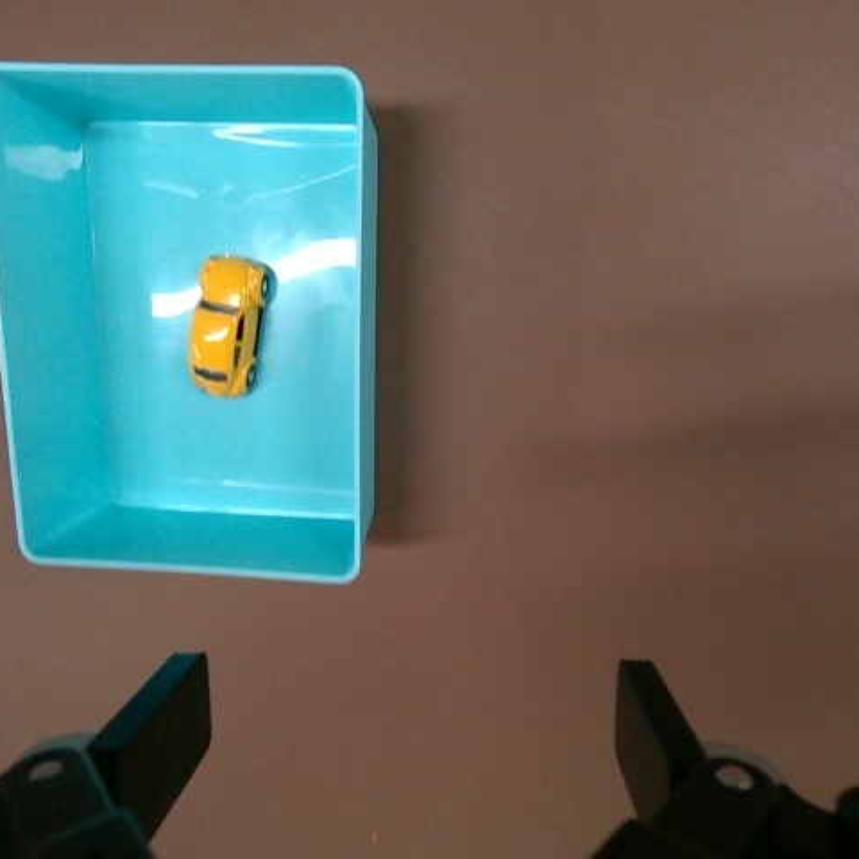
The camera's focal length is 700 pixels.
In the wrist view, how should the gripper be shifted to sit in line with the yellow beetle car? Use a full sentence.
To line the gripper up with the yellow beetle car, it should move 0.150 meters to the left and 0.141 meters up.
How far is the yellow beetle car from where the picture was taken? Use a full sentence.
The camera's distance to the yellow beetle car comes out to 0.495 meters.
